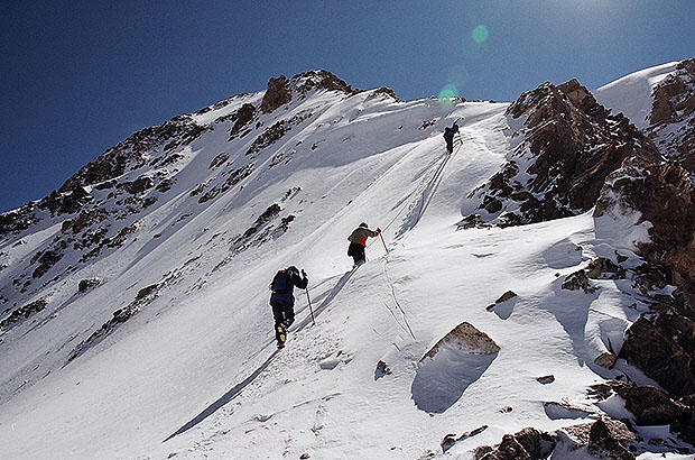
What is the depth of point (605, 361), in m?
4.484
